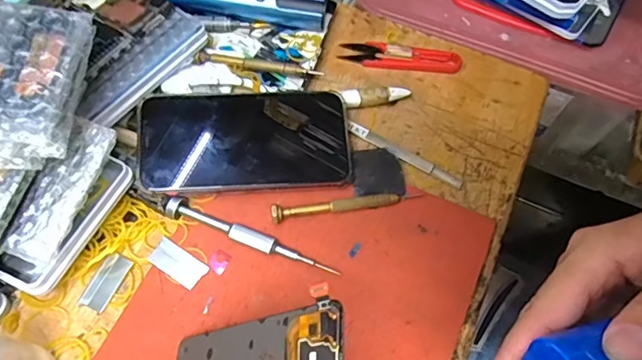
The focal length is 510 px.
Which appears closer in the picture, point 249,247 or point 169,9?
point 249,247

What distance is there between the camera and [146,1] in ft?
1.280

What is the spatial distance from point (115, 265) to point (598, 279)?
28.9 centimetres

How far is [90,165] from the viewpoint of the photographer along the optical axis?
0.302 meters

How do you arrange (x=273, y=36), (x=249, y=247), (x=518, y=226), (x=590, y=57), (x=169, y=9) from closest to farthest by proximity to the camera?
(x=249, y=247), (x=169, y=9), (x=273, y=36), (x=590, y=57), (x=518, y=226)

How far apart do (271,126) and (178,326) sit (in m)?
0.151

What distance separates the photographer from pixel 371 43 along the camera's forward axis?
0.436 m

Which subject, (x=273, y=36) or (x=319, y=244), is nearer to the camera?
(x=319, y=244)

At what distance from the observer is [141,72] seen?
36.5cm

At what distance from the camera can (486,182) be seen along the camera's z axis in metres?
0.385

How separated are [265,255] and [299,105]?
0.114 meters

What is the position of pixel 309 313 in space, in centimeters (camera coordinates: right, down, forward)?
(-0.5, 6.0, 22.7)

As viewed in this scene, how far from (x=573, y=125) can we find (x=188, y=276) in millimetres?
425

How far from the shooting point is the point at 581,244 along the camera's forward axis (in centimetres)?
24.1

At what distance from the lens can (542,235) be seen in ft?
3.166

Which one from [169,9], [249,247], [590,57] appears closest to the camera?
[249,247]

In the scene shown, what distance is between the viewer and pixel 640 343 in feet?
0.673

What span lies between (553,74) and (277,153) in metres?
0.284

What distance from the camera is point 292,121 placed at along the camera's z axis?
0.373 metres

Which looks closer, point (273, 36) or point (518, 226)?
point (273, 36)

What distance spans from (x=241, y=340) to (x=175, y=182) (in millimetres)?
131

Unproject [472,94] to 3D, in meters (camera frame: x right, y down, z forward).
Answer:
(0.126, -0.071, 0.421)

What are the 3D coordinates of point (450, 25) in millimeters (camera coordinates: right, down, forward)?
(125, -149, 489)
